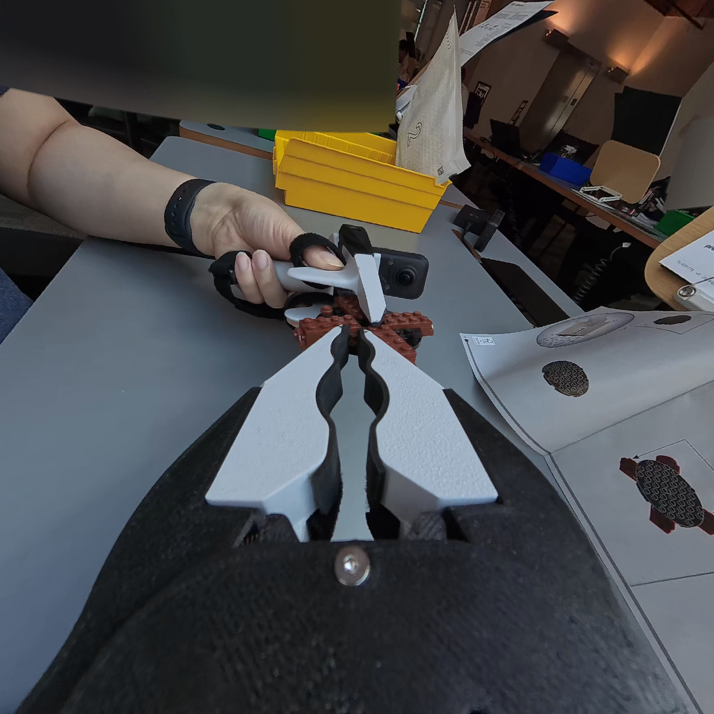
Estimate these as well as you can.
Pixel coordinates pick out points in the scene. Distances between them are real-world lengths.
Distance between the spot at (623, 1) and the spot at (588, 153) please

about 174.1 inches

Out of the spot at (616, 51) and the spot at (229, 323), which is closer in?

the spot at (229, 323)

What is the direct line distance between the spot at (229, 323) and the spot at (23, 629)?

about 8.8 inches

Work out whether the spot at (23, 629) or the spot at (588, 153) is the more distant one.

the spot at (588, 153)

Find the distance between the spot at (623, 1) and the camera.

about 171.7 inches

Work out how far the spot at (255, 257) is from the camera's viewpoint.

about 9.0 inches

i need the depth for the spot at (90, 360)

about 8.9 inches

